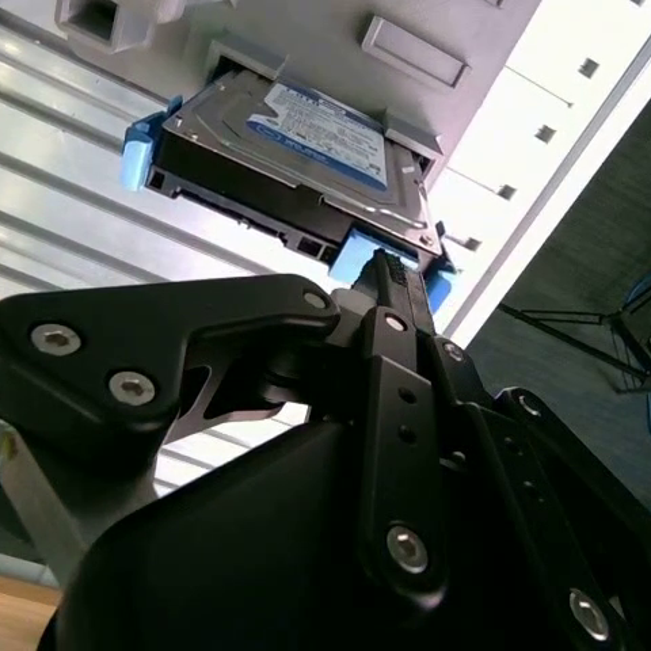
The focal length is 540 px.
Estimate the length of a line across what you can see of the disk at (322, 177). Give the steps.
Physical span ≈ 9.8 cm
Edge pixels: (176, 114), (433, 225)
Span in the image = √((433 − 176)² + (225 − 114)²) = 280 px
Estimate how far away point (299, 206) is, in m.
0.178
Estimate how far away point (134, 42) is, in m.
0.267
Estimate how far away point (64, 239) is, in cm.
35.2
